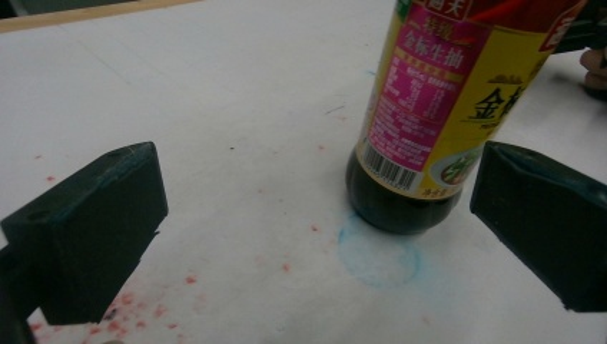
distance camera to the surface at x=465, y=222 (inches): 9.6
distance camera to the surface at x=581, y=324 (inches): 7.9
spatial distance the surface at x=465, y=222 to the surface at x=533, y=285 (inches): 2.3
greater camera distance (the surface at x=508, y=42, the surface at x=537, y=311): surface at x=537, y=311
